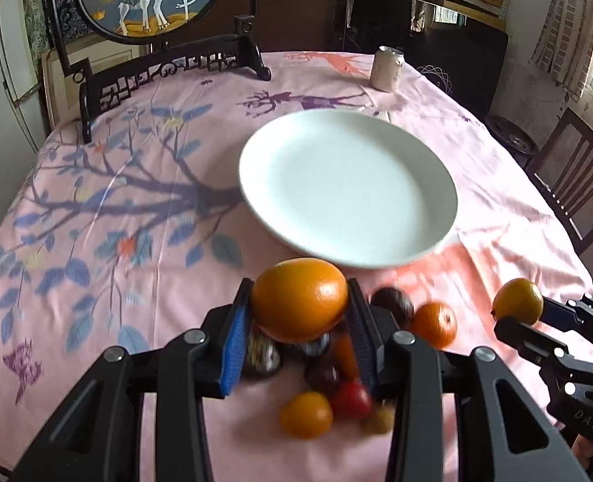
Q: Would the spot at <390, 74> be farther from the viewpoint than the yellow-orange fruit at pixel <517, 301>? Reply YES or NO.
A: YES
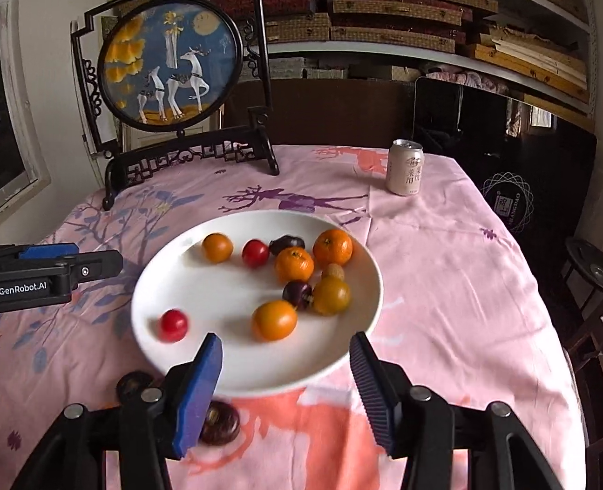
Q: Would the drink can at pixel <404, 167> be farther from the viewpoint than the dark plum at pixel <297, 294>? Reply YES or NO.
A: YES
